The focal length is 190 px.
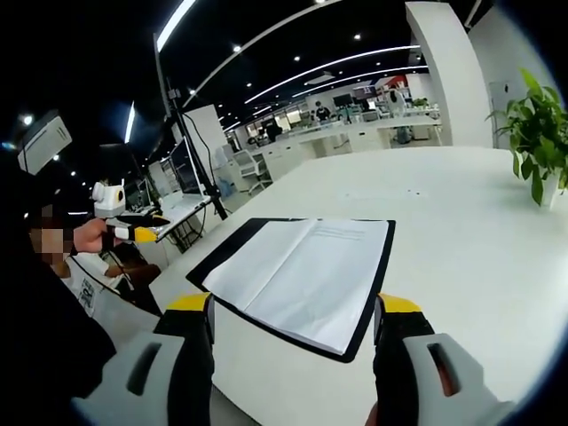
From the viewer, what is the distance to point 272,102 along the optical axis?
17.053 ft

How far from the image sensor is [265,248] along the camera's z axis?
0.467 m

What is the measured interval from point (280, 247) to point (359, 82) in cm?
696.2

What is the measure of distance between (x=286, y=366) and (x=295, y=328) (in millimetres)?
60

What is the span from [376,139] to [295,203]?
6.429 ft

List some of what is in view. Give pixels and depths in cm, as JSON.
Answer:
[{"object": "folder", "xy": [369, 294], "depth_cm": 25.4}]

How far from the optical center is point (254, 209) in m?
0.760

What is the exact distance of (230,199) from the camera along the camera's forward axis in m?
3.917

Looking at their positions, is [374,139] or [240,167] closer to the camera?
[374,139]

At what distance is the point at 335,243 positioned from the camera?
38.3 centimetres

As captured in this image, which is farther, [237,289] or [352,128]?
[352,128]

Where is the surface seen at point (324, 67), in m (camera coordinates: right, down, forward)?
(0.917, -4.167, 3.929)

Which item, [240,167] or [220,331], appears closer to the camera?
[220,331]

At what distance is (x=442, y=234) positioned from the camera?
0.942ft

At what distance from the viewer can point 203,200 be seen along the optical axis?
624mm

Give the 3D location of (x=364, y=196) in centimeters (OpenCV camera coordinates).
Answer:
(22.2, -6.2, 54.0)

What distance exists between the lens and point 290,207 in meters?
0.649

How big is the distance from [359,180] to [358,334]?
56.3cm
